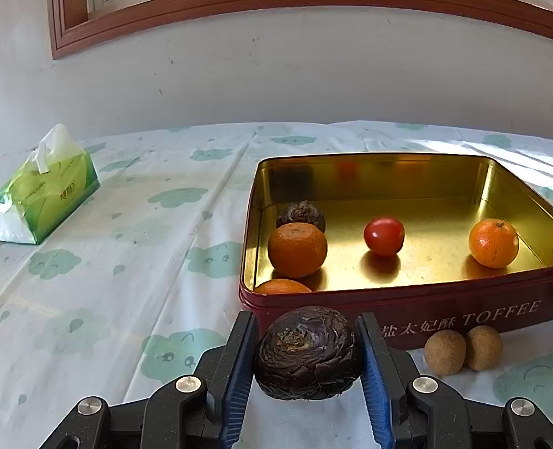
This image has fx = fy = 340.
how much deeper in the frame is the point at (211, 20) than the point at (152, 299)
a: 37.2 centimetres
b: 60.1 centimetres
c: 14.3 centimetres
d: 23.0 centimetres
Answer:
a
